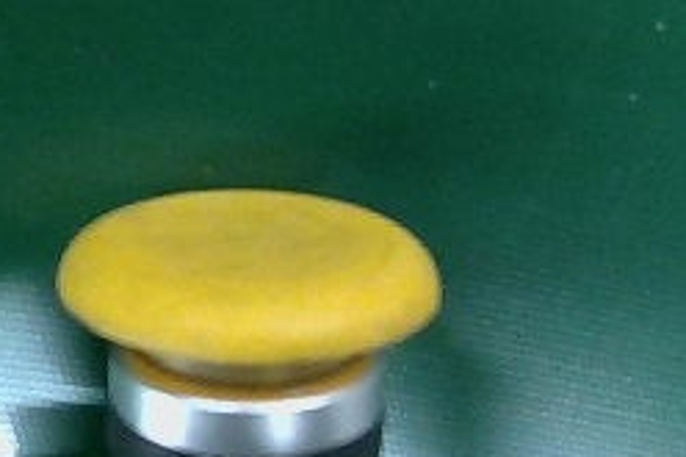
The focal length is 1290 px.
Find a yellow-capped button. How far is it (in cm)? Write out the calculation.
Pixel: (228, 283)
Edges: (62, 295), (435, 270)
Span in pixels = √((435 - 62)² + (295 - 270)²) = 374 px
True span ≈ 4.0 cm
Depth = focal length × true span / span in pixels = 1290 × 4.0 / 374 = 13.8 cm
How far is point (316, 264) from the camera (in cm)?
13.5
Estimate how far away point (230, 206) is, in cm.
14.5
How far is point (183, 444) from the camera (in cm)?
13.3
